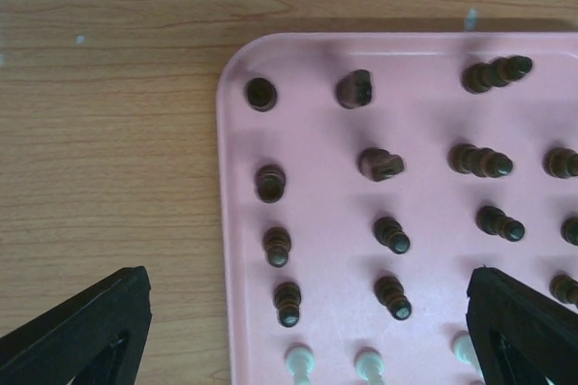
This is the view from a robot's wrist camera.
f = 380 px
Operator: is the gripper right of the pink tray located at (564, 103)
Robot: no
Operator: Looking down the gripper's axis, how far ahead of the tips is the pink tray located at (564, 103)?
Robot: 5.3 in
